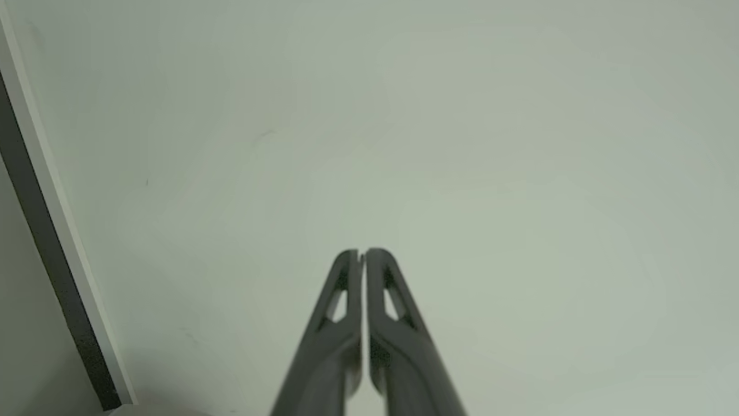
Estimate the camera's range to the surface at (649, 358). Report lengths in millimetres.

The depth is 742 millimetres.

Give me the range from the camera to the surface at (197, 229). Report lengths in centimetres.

Looks like 64.1 centimetres.

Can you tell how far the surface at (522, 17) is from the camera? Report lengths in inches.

About 19.3 inches from the camera.

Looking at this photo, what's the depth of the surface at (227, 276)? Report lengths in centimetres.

It's about 68.2 centimetres away.

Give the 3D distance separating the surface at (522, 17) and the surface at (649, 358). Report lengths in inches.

I get 23.4 inches.

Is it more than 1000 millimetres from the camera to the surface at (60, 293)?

no

